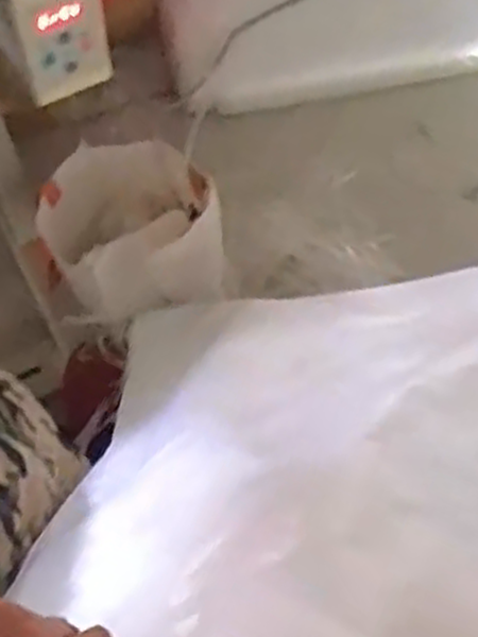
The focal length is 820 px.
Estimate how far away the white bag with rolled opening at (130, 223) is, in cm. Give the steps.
Edge pixels: (37, 233), (223, 234)
Actual span ~ 20.8 cm
Span in the image = sqrt((223 - 37)**2 + (234 - 233)**2) = 186 px
Depth = focal length * actual span / span in the image = 820 * 20.8 / 186 = 91.7 cm
